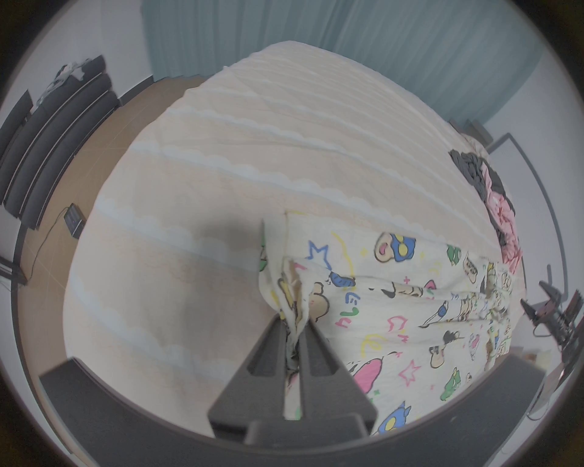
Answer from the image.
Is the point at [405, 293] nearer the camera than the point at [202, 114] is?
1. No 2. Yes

2

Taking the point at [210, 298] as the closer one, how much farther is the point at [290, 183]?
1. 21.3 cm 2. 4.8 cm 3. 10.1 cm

2

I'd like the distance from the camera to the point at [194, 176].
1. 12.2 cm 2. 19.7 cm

1

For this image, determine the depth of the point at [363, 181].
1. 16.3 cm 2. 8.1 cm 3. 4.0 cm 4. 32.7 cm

1

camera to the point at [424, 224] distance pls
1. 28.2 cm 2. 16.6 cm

2

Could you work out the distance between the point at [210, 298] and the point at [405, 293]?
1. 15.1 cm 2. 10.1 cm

1

